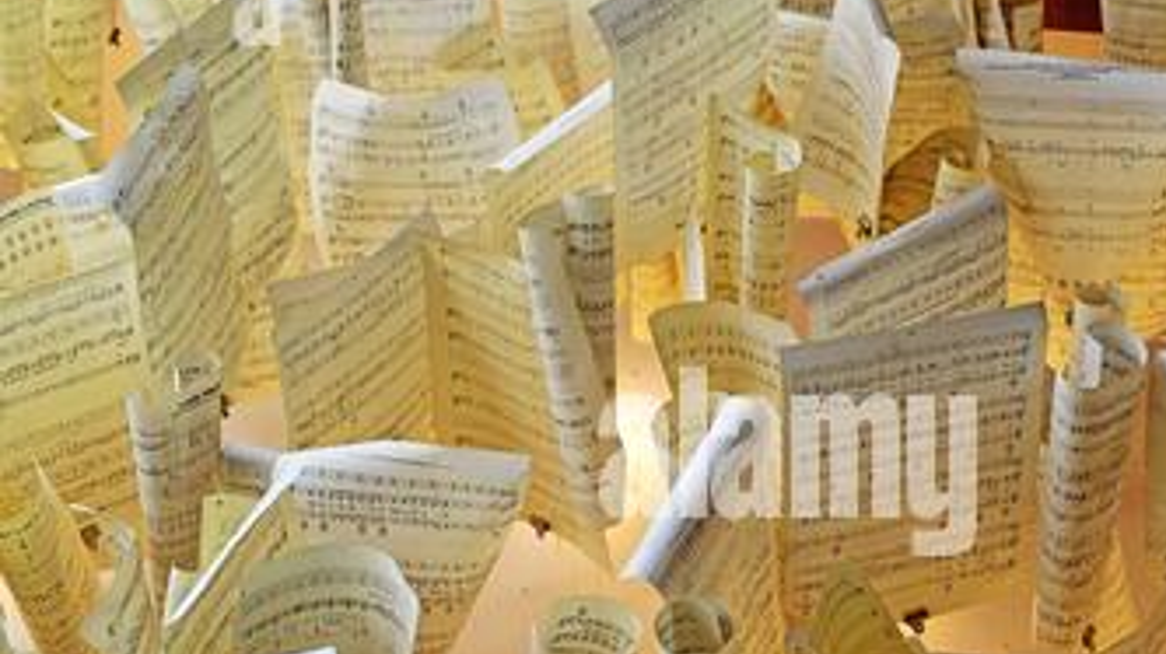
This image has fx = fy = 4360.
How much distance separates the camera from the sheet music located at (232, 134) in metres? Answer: Somewhere near 3.29 m.
